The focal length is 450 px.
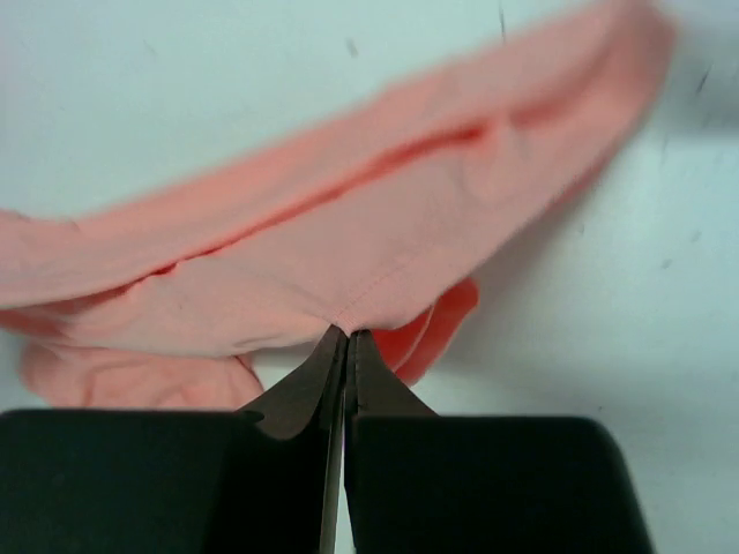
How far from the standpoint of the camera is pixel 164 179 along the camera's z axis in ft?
1.40

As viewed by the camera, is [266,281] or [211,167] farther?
[211,167]

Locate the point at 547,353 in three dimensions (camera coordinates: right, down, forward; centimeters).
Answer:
(12.0, 4.7, 30.5)

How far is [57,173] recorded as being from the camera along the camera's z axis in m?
0.48

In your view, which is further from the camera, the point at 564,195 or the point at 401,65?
the point at 401,65

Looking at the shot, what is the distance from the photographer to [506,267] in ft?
1.03

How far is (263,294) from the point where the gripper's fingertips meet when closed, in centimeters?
19.8

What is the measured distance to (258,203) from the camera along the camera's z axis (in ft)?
1.17

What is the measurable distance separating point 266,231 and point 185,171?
13.2 centimetres

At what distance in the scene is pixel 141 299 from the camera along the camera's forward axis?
0.38 metres

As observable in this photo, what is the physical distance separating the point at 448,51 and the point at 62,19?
43.2 centimetres

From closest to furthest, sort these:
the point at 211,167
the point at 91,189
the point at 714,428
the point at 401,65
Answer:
the point at 714,428 → the point at 401,65 → the point at 211,167 → the point at 91,189

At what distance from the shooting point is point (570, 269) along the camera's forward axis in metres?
0.30

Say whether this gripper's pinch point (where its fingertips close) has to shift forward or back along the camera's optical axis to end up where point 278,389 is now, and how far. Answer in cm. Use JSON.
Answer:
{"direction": "back", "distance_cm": 5.9}

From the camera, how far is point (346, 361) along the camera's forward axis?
11.0 centimetres

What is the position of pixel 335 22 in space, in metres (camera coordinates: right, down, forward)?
(-0.028, -0.214, 0.367)

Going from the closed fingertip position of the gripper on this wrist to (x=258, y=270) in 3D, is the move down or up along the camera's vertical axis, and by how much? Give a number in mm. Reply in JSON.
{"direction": "up", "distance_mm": 27}

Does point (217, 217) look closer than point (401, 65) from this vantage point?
No

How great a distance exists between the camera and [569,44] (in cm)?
27.1

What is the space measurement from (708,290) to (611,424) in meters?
0.10

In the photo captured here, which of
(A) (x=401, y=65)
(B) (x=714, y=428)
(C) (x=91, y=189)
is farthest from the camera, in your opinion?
(C) (x=91, y=189)

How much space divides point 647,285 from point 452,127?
16.1 cm

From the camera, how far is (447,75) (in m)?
0.32

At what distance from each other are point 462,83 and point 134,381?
0.39 m

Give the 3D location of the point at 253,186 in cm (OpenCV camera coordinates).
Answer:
(-9.5, -8.0, 37.0)

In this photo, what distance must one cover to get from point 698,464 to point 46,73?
2.251 ft

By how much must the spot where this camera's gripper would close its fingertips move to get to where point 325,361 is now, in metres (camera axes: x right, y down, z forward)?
(-0.004, 0.002, -0.042)
